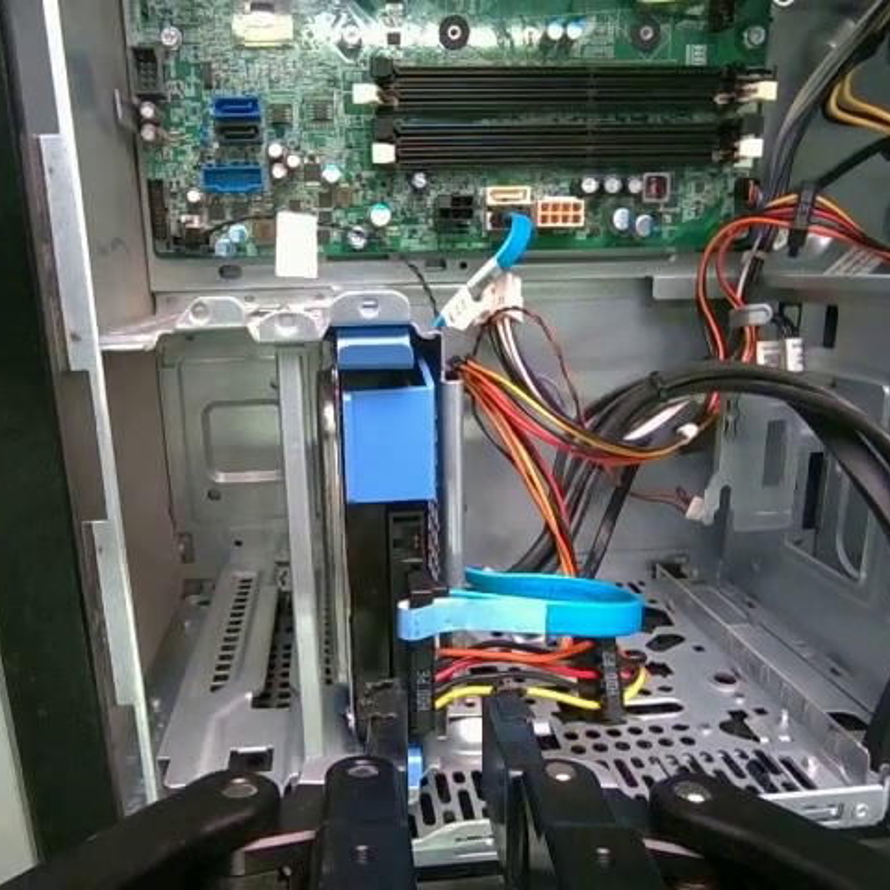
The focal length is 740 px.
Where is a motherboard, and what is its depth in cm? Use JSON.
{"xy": [412, 121], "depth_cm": 27.9}
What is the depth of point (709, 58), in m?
0.28
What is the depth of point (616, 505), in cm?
33.5
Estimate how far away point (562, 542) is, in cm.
27.1
